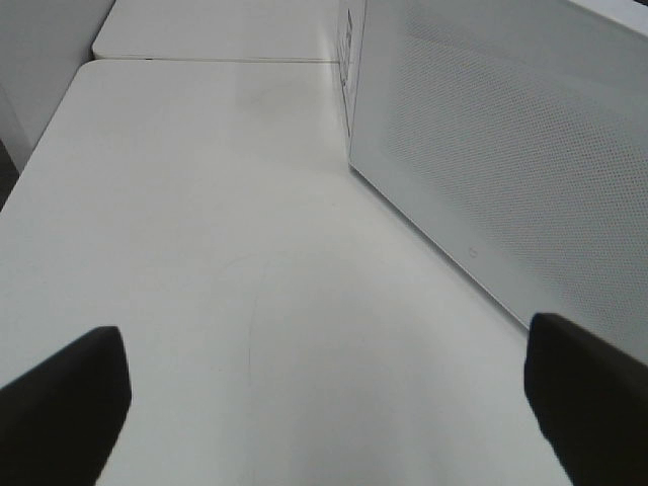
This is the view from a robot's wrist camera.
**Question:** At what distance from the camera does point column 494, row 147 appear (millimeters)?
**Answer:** 360 mm.

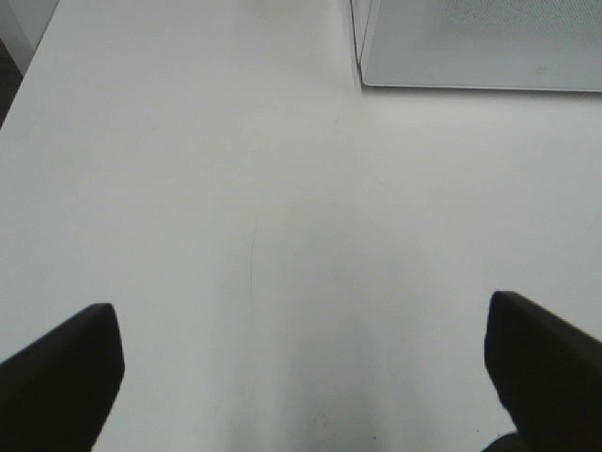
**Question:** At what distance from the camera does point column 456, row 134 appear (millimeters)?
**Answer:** 455 mm.

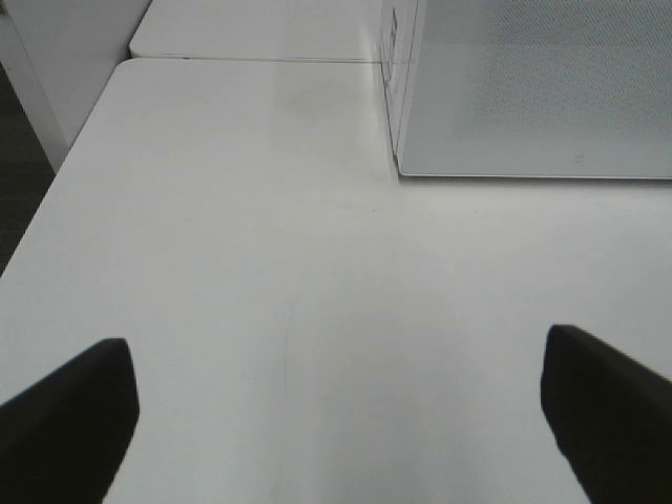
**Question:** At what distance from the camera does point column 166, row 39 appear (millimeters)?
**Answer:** 721 mm.

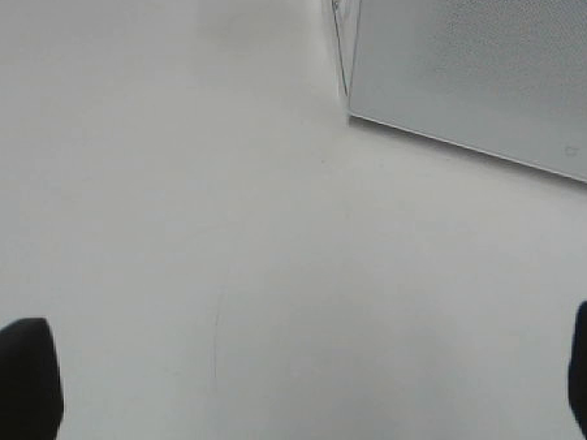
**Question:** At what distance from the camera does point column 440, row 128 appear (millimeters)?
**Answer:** 490 mm.

